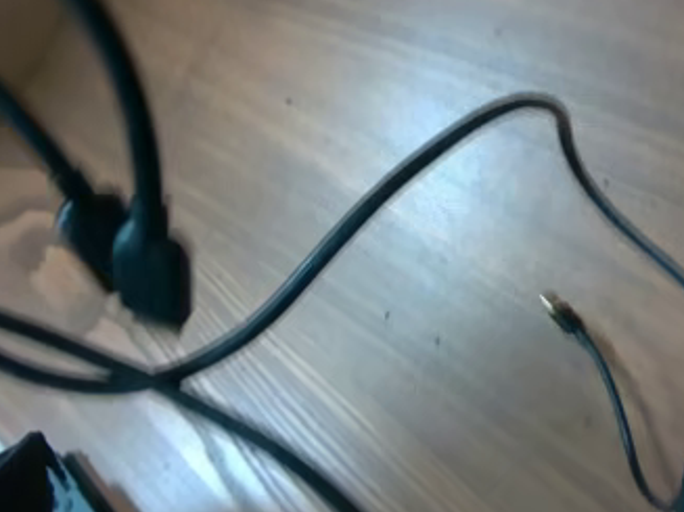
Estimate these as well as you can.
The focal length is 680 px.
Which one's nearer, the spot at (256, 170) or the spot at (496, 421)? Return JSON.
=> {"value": "spot at (496, 421)"}
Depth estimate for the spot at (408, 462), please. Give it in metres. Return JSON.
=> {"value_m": 0.491}
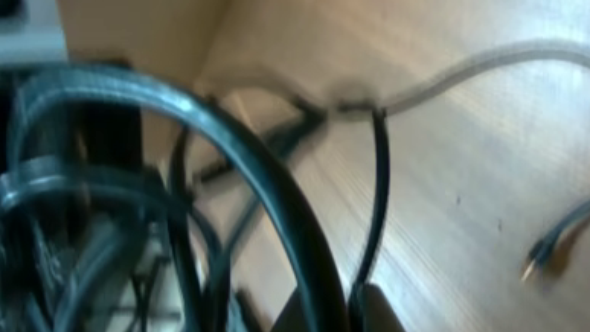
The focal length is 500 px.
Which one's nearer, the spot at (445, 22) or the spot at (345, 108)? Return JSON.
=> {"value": "spot at (445, 22)"}
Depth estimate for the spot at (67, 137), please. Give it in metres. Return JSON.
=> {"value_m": 0.155}
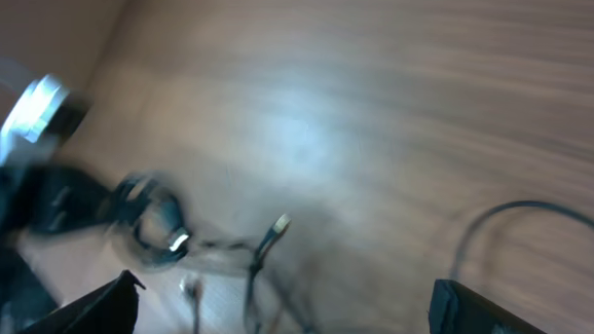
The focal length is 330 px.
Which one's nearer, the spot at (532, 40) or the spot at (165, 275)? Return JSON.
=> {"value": "spot at (532, 40)"}
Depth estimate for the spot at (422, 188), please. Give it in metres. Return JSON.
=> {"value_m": 0.388}
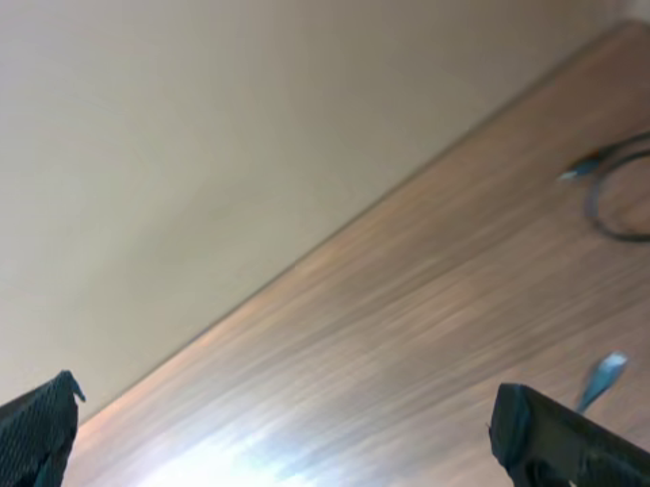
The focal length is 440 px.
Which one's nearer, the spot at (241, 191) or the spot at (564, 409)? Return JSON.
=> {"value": "spot at (564, 409)"}
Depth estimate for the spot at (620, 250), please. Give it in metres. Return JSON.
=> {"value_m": 0.435}
